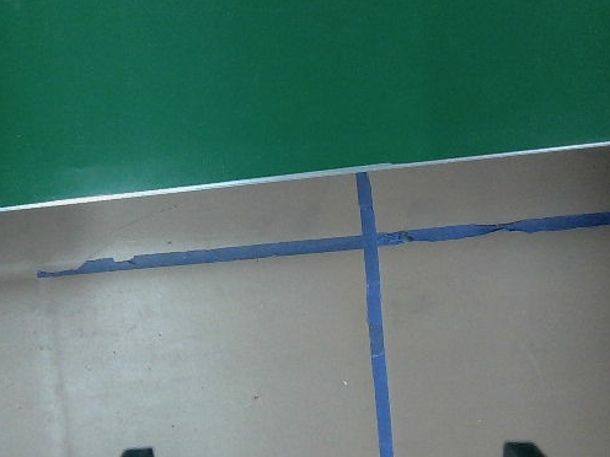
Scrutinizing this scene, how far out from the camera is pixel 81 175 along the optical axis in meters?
0.346

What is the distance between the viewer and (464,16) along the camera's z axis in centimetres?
34.1

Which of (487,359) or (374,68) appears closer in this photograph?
(374,68)

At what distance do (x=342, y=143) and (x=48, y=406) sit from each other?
0.296m

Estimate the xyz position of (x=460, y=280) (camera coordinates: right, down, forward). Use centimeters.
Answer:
(11.2, 3.8, 41.4)

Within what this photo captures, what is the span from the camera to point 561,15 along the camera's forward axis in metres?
0.340

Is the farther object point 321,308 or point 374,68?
point 321,308

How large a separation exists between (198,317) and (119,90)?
0.170m

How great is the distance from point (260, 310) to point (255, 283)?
2.0 cm

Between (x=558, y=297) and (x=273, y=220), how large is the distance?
0.695 ft

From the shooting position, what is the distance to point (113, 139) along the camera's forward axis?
0.345 meters

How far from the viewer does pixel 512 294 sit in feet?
1.360

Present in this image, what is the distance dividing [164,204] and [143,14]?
5.16 inches

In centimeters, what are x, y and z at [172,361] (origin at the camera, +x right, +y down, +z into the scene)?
(-9.9, 10.0, 41.9)

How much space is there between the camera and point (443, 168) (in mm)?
410

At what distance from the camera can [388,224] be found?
0.413 meters

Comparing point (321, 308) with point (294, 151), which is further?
point (321, 308)

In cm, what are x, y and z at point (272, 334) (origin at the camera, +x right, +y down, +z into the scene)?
(-2.4, 7.8, 41.7)

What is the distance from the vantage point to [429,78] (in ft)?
1.120

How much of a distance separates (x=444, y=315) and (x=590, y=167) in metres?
0.145

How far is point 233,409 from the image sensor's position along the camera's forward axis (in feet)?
1.379
